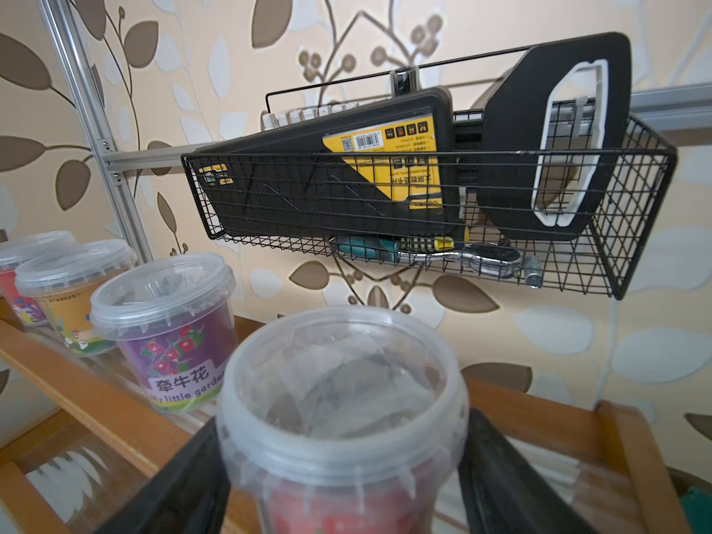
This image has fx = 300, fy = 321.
**Question:** Which is farther from the spot the photo was taken from, the point at (362,174) or the red label at (354,515)?
(A) the red label at (354,515)
(B) the point at (362,174)
**Answer:** B

**Question:** Which is farther from the spot the photo was taken from, the point at (475,189) or the point at (205,374)?
(A) the point at (475,189)
(B) the point at (205,374)
**Answer:** A

**Question:** Which is farther from the spot the photo was taken from, the point at (498,471) or the point at (134,91)?
(A) the point at (498,471)
(B) the point at (134,91)
**Answer:** B

**Question:** Which is farther from the spot the photo was taken from, the point at (66,170) or the point at (646,307)?
(A) the point at (66,170)
(B) the point at (646,307)
**Answer:** A

